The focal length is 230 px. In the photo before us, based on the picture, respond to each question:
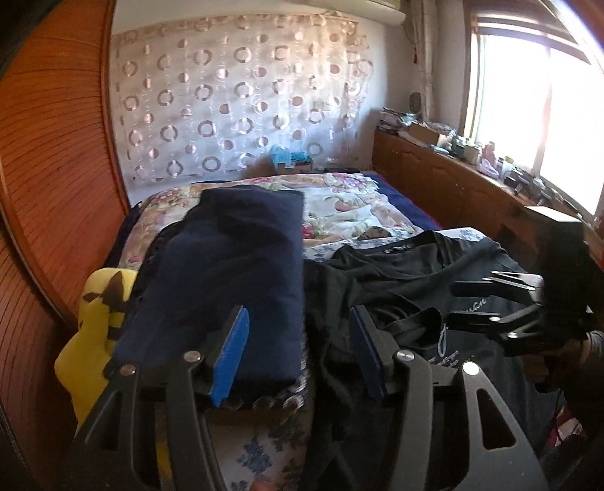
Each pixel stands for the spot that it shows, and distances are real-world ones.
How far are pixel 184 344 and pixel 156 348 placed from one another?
2.3cm

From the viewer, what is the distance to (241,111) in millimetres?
1589

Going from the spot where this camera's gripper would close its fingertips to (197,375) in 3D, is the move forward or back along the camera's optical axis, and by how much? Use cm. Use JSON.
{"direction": "back", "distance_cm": 6.5}

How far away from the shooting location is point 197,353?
0.237ft

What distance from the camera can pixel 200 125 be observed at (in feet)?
5.063

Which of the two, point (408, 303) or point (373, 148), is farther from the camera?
point (373, 148)

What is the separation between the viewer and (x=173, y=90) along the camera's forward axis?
1281mm

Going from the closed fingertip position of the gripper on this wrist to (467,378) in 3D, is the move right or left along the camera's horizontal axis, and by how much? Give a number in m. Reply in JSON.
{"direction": "right", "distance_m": 0.056}

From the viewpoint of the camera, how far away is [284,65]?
1431 millimetres

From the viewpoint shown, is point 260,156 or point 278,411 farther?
point 260,156

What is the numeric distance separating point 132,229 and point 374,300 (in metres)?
1.008

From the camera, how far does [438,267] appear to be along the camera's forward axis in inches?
13.95

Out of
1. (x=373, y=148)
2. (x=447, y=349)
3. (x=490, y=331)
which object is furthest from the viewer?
(x=373, y=148)

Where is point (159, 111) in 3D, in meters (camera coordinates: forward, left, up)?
(1.342, 1.116, 1.106)

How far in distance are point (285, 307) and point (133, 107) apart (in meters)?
2.064

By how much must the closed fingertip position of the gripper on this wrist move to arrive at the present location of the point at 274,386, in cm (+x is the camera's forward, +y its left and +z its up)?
(0.7, 1.7, -5.8)

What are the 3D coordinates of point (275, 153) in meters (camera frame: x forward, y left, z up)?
(1.863, 0.220, 0.836)

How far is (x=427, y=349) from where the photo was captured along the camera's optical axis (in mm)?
235

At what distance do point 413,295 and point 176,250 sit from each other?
30.9cm

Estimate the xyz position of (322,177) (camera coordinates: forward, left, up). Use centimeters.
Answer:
(136.2, -13.1, 44.4)

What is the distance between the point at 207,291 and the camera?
0.604ft

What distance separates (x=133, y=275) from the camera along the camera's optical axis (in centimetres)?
39.1

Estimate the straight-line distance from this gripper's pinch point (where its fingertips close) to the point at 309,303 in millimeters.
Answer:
144

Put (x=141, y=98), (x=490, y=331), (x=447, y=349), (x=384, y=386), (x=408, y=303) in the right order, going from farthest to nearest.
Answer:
(x=141, y=98), (x=408, y=303), (x=447, y=349), (x=490, y=331), (x=384, y=386)

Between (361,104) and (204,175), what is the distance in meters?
1.555

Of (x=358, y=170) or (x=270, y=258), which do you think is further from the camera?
(x=358, y=170)

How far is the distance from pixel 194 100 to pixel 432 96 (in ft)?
6.758
